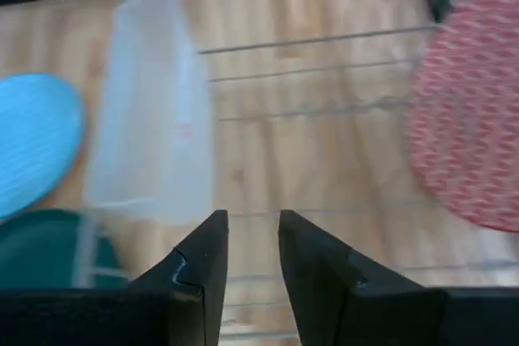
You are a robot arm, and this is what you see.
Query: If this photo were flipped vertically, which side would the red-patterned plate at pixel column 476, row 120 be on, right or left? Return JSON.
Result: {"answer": "right"}
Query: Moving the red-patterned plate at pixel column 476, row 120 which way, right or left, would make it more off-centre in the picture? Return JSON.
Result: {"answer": "right"}
